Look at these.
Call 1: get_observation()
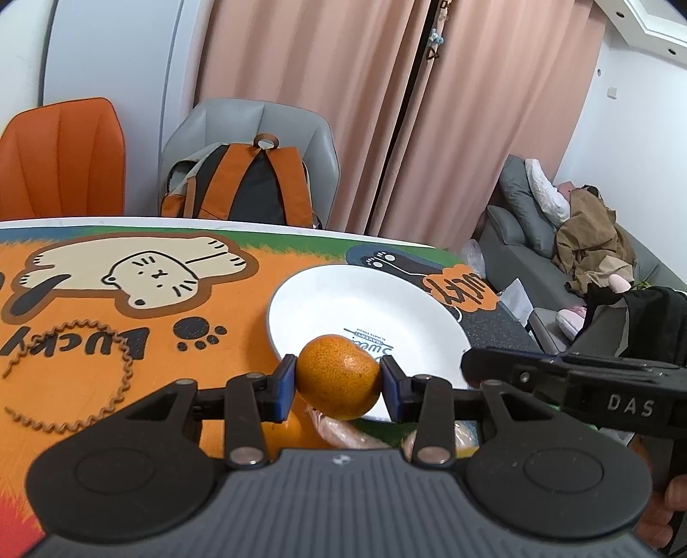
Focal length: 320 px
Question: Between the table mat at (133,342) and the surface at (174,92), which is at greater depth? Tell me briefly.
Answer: The farther one is the surface at (174,92).

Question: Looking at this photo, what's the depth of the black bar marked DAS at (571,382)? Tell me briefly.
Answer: Close to 3.9 inches.

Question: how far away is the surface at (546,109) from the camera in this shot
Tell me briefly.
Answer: Maybe 63.4 inches.

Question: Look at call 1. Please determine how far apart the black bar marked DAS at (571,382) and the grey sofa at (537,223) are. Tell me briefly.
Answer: I get 81.7 inches.

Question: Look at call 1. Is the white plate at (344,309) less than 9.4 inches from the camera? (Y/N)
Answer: N.

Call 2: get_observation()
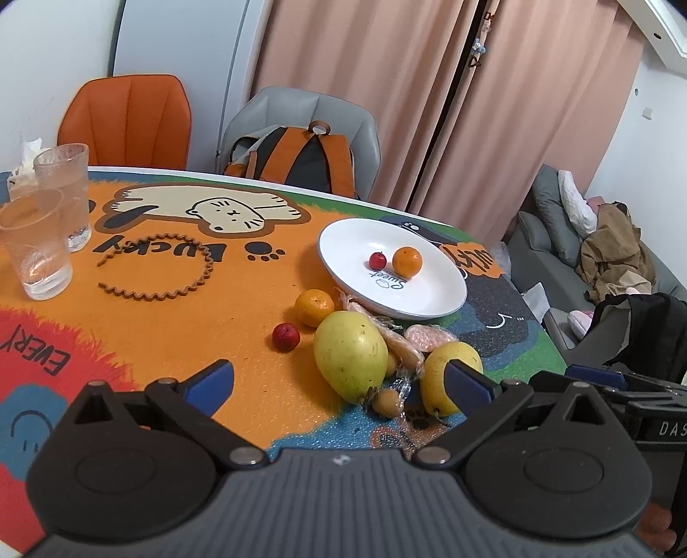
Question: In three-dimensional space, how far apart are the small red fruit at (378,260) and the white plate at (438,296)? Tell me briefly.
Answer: roughly 3.8 inches

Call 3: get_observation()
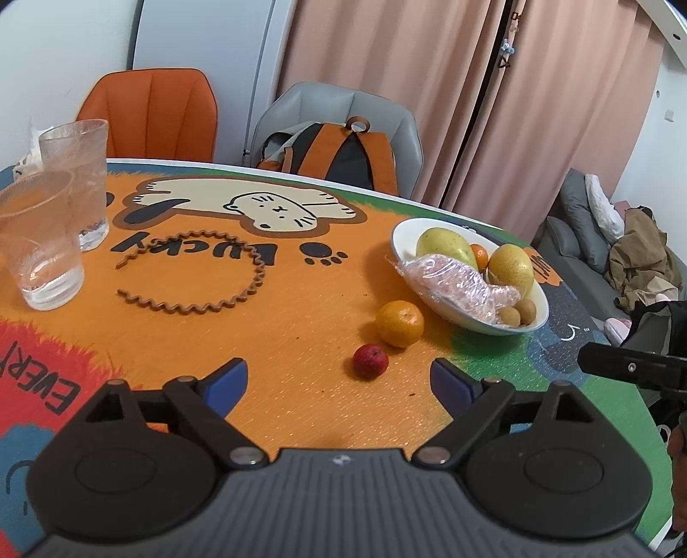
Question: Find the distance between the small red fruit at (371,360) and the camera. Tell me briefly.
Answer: Depth: 8.9 inches.

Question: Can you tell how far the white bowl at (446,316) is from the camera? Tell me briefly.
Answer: I'd estimate 11.4 inches.

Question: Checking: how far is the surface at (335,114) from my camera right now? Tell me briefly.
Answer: That's 32.7 inches.

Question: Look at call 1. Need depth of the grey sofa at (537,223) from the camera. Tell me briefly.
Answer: It's roughly 68.9 inches from the lens.

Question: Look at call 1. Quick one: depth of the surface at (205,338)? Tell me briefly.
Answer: Roughly 11.2 inches from the viewpoint.

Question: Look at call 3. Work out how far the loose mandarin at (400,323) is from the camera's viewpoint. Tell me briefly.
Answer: Somewhere near 9.7 inches.

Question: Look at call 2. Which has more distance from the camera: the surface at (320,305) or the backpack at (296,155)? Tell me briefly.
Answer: The backpack at (296,155) sits farther back.

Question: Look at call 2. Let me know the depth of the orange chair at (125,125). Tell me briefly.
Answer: Roughly 31.3 inches.

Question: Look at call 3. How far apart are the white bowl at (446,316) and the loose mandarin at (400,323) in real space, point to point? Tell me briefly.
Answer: Close to 2.6 inches.

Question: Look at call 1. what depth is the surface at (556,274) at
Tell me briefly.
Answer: Approximately 62.8 inches.

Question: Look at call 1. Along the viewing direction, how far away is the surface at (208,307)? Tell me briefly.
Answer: Approximately 12.6 inches.

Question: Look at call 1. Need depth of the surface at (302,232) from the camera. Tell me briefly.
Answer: Looks like 20.1 inches.

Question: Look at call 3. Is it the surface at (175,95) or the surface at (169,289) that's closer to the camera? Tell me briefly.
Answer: The surface at (169,289), by the look of it.

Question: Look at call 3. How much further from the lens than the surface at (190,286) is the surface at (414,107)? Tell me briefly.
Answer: The surface at (414,107) sits 43.9 inches further back.

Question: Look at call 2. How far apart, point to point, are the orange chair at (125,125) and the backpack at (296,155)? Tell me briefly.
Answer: My estimate is 25.1 inches.

